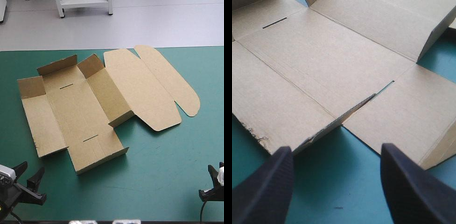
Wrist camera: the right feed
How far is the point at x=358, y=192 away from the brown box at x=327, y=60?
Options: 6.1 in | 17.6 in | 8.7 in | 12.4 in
8.7 in
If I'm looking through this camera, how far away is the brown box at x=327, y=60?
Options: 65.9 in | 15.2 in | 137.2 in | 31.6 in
15.2 in
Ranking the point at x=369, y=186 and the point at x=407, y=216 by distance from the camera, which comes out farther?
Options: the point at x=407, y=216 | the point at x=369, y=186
the point at x=369, y=186
